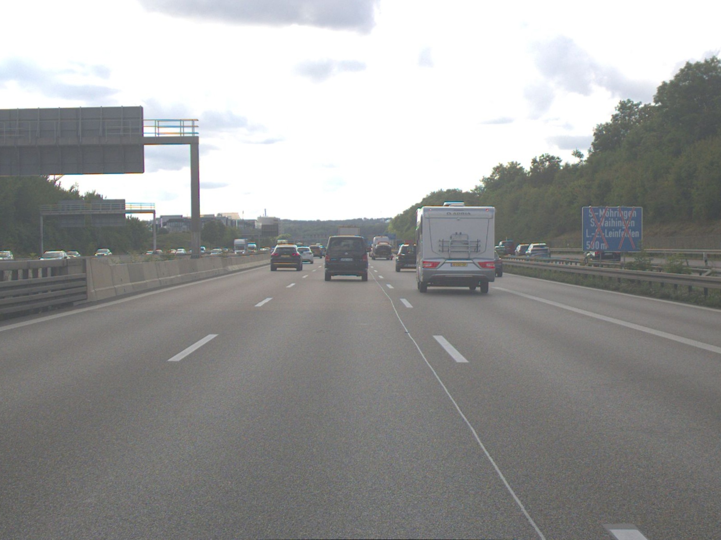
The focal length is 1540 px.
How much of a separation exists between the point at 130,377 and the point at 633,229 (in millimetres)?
54172

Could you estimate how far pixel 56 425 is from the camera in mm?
12810

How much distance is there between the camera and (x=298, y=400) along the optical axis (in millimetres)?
15122

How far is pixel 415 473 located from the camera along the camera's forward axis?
10.4 m

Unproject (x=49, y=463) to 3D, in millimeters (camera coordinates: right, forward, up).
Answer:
(-2152, 10698, -1330)

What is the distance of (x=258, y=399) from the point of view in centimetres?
1509

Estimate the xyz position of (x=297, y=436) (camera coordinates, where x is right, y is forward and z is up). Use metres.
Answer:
(-0.50, 12.22, -1.31)

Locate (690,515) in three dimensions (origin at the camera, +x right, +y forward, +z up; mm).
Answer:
(1886, 8806, -1395)

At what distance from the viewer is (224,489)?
961cm

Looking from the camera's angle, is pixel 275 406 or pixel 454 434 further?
pixel 275 406

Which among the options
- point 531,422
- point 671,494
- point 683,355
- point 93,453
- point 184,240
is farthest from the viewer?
point 184,240

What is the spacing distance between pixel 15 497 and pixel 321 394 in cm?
637

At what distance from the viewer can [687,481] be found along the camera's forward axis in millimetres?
9981

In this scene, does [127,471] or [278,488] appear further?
[127,471]

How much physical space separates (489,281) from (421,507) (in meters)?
40.0

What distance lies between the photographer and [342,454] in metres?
11.3

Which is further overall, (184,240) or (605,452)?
(184,240)

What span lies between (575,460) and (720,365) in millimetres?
9145

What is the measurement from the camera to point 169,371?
59.8 ft

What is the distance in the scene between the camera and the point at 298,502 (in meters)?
9.11

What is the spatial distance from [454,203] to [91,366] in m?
29.1

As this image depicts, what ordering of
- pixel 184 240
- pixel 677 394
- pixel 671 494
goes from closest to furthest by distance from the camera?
pixel 671 494, pixel 677 394, pixel 184 240

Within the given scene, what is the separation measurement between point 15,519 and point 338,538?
182cm
